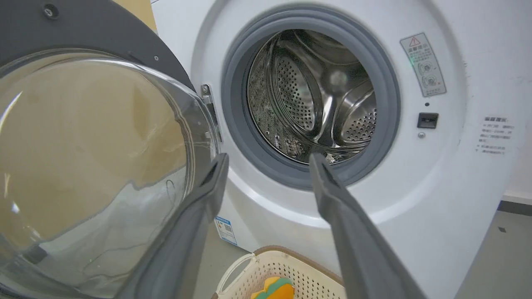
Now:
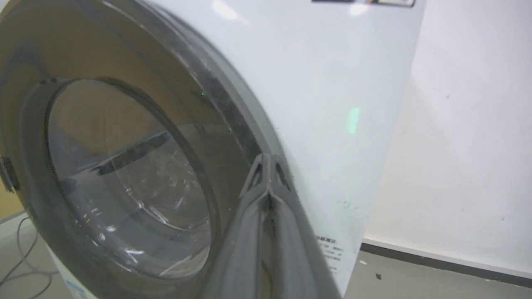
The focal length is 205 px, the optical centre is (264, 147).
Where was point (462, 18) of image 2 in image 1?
out of view
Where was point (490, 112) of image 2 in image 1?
out of view
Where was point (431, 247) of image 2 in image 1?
out of view
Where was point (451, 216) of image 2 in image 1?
out of view
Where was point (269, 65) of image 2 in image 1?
out of view
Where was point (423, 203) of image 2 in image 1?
out of view
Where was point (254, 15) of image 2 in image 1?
out of view
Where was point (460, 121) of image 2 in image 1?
out of view
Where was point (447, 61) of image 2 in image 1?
out of view
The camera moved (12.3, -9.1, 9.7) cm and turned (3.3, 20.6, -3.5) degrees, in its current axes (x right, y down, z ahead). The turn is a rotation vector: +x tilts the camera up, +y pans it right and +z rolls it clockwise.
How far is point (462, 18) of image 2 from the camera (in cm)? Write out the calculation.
Match in image 1: out of view, so can't triangulate
Depth ~ 46.5 cm
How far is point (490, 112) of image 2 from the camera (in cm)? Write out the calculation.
Match in image 1: out of view, so can't triangulate
Depth ~ 54.1 cm
